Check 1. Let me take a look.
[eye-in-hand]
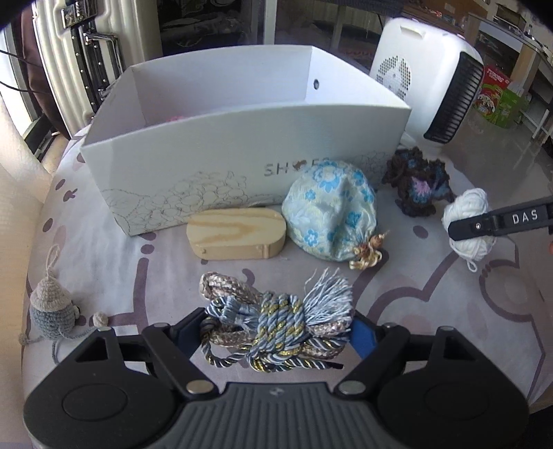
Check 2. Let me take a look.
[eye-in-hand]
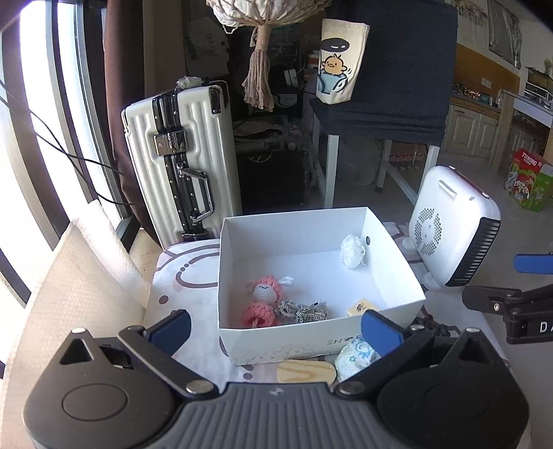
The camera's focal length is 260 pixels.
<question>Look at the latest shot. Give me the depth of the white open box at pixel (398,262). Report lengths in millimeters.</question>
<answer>Approximately 421 mm.</answer>
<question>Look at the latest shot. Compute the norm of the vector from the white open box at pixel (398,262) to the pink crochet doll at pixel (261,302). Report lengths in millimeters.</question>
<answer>It comes to 253 mm.</answer>
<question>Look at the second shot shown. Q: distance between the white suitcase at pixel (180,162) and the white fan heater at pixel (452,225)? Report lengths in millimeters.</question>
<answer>The distance is about 590 mm.</answer>
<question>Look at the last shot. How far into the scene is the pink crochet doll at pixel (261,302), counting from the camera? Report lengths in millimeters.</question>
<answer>I'd estimate 444 mm.</answer>
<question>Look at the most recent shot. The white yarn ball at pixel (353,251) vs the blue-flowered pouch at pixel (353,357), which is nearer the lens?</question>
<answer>The blue-flowered pouch is nearer the lens.</answer>
